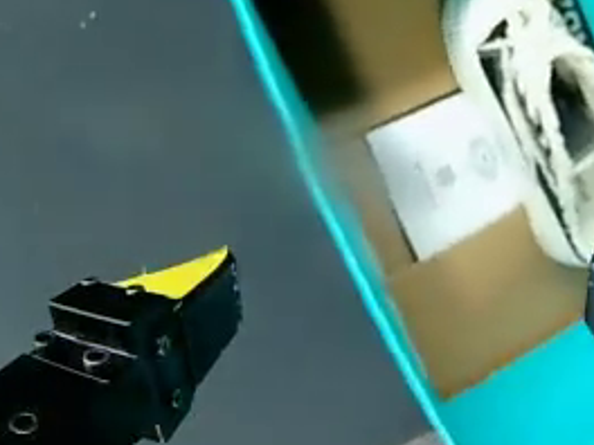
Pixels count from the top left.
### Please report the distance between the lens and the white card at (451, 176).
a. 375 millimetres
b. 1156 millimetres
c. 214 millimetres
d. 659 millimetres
a.

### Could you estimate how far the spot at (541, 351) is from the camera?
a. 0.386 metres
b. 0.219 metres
a.

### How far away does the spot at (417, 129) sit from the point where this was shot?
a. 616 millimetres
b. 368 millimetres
b.

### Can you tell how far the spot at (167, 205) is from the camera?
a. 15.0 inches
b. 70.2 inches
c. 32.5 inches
a.

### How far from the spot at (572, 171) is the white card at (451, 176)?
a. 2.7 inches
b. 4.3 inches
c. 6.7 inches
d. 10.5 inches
b.

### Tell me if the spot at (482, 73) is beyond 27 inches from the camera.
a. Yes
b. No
b.

